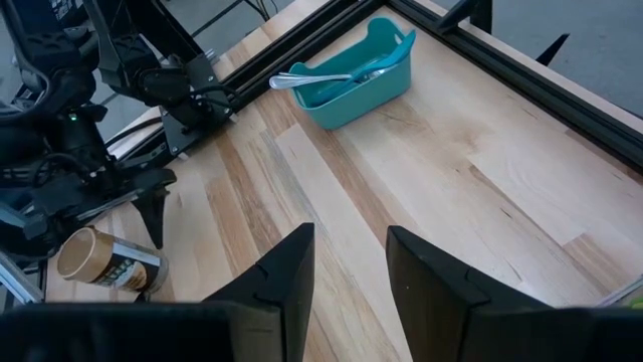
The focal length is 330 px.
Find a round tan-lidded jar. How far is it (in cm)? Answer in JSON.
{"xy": [103, 260], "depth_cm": 37.0}
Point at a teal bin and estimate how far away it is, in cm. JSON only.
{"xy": [374, 92], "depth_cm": 40.9}
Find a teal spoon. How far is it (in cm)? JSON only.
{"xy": [358, 75], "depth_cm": 43.5}
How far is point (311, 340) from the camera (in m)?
0.333
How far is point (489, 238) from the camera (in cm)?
31.2
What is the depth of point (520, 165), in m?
0.332
